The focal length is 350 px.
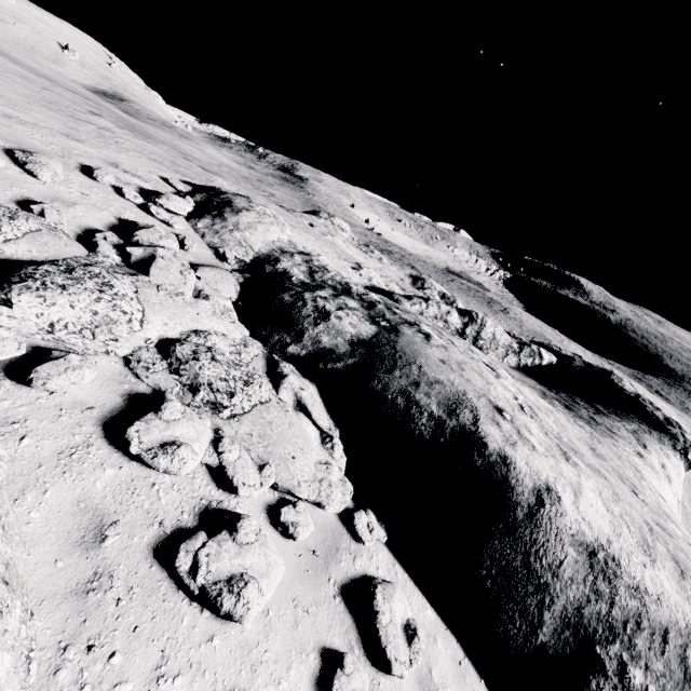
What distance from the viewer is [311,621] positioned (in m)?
3.90

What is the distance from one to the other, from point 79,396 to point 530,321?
190 feet

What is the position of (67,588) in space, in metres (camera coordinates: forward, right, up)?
(2.73, -2.19, -1.92)

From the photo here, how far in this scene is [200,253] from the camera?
28.5 ft

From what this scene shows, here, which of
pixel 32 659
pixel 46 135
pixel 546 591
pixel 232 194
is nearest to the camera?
pixel 32 659

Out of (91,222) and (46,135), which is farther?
(46,135)

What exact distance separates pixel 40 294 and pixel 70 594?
10.6 feet

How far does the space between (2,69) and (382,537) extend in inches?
644

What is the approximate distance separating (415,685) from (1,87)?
15.0 m

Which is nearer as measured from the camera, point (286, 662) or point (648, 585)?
point (286, 662)

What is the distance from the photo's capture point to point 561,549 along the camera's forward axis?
5.69 meters

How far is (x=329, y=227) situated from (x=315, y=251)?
17466 mm

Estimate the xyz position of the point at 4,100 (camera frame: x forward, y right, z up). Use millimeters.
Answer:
(8125, -8011, 5751)

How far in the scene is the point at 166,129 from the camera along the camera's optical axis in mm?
78812

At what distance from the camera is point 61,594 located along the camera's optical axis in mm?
2680

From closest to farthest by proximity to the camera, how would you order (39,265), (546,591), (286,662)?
(286,662) → (39,265) → (546,591)

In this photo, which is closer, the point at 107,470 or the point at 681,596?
the point at 107,470

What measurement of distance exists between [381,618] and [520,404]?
6.30 metres

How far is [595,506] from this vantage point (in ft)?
21.0

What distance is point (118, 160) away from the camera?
382 inches

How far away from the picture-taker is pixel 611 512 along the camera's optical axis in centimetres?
669

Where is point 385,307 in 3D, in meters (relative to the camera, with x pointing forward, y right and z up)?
(9.98, 1.17, 1.11)

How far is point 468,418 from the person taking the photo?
6.60 metres
